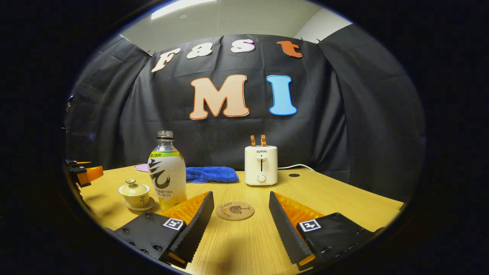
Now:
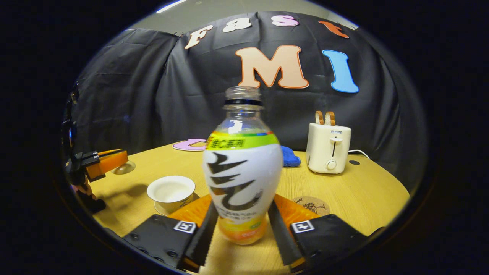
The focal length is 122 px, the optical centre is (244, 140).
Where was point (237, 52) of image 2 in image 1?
[192, 83]
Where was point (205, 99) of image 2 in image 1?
[162, 125]
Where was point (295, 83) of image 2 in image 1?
[237, 111]
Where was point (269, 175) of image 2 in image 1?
[174, 171]
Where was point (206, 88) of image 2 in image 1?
[163, 115]
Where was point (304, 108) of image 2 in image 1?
[244, 133]
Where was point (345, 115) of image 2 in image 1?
[283, 135]
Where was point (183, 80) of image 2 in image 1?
[145, 105]
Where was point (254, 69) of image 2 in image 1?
[204, 100]
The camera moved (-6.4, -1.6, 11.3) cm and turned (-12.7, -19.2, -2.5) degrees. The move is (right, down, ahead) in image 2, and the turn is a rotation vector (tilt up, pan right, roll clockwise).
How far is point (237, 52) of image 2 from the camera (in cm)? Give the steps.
Match in image 1: (192, 83)
Lens distortion: too large to triangulate
Estimated depth ~ 56.2 cm
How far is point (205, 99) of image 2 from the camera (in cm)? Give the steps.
Match in image 1: (162, 125)
Lens distortion: too large to triangulate
Estimated depth ~ 78.4 cm
